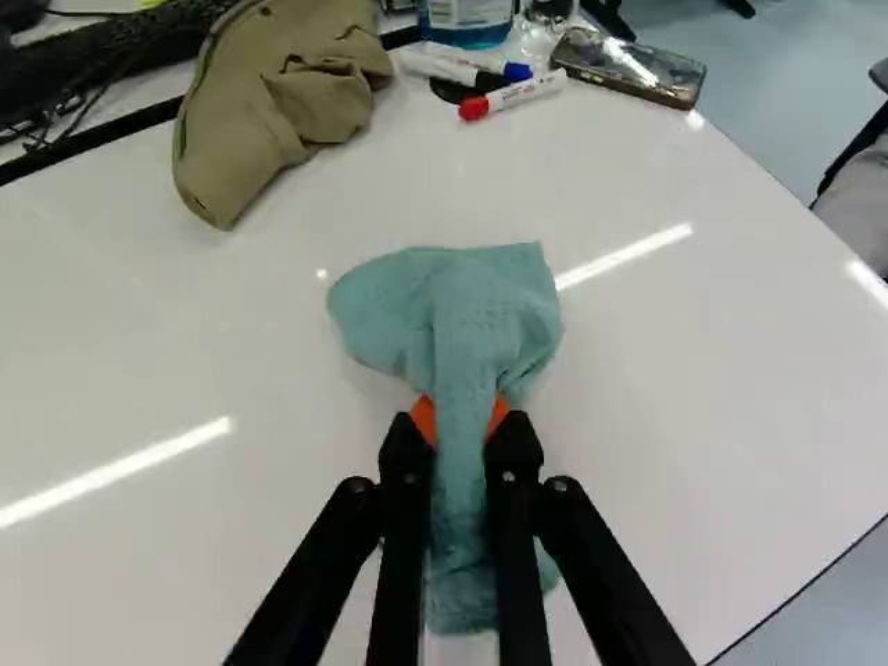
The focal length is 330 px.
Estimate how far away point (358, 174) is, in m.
0.309
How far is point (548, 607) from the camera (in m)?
0.183
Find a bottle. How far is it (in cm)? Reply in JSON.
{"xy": [468, 18], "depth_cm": 35.0}
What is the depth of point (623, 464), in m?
0.211
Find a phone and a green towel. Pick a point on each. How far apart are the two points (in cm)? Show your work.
Phone: at (632, 70), depth: about 34.9 cm
Green towel: at (465, 326), depth: about 14.2 cm
Gap in the image plane: about 34.3 cm
Depth gap = 34.9 - 14.2 = 20.7 cm
Total distance = sqrt(gap in the image plane^2 + depth gap^2) = sqrt(34.3^2 + 20.7^2) = 40.1 cm
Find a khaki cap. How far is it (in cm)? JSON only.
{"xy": [283, 92], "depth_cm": 29.3}
